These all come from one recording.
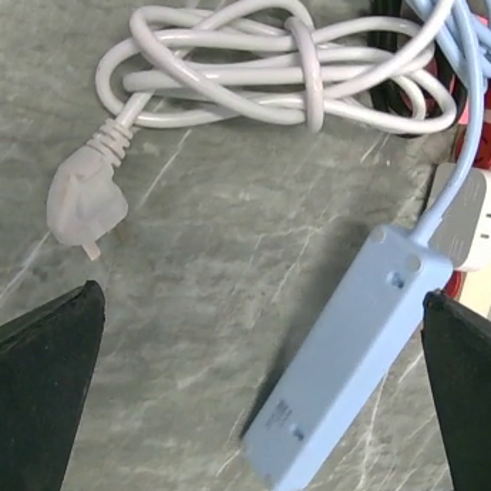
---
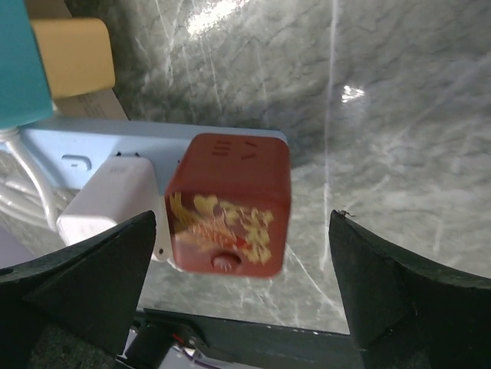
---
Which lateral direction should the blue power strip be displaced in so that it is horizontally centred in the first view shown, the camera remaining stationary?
Left.
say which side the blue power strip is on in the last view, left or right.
Left.
